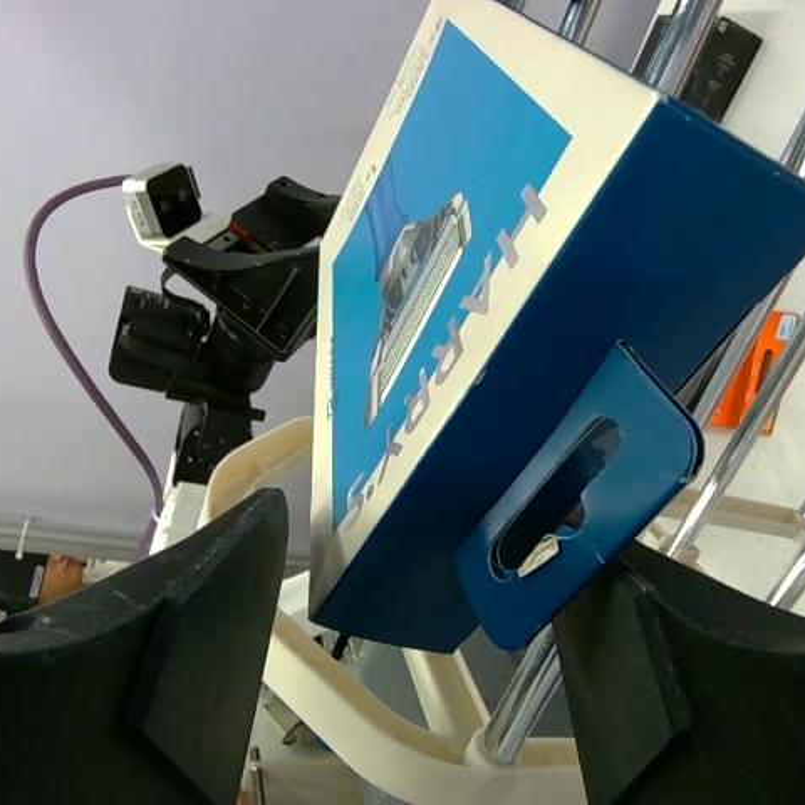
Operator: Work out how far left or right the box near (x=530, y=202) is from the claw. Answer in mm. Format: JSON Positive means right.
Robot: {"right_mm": 20}
